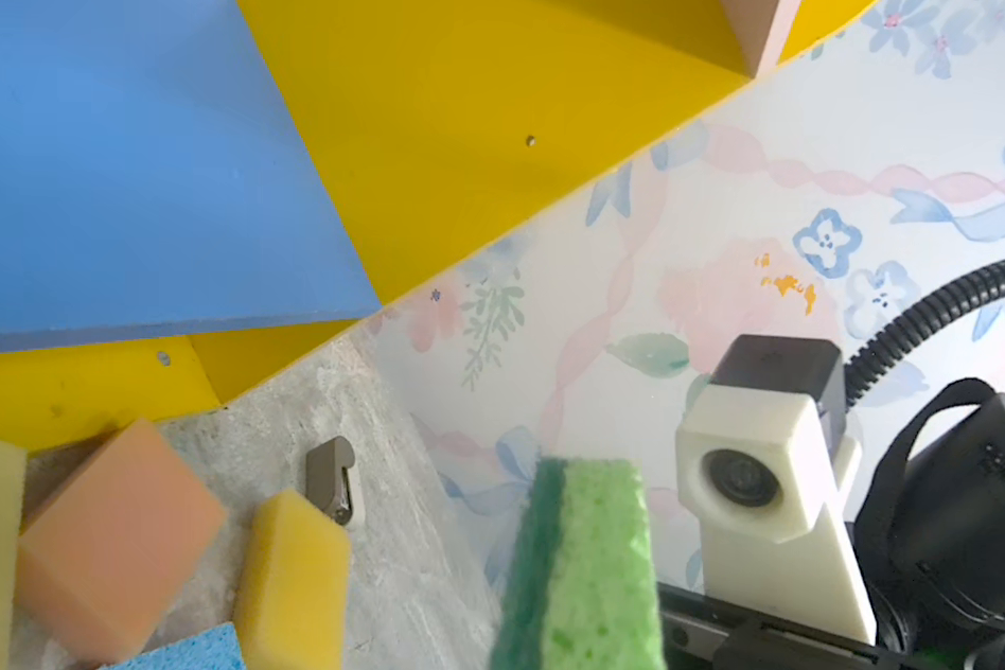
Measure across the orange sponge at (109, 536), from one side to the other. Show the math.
Physical size ≈ 7.1 cm
Edges: (60, 489), (174, 598)
Size in the image = √((174 − 60)² + (598 − 489)²) = 158 px
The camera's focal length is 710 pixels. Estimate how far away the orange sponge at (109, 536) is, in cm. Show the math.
Distance from the camera = focal length × physical size / size in the image = 710 × 7.1 / 158 = 31.9 cm
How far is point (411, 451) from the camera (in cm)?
72.0
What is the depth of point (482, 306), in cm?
81.2
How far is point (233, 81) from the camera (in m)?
0.395
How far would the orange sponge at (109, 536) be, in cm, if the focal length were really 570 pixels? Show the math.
Distance from the camera = focal length × physical size / size in the image = 570 × 7.1 / 158 = 25.6 cm
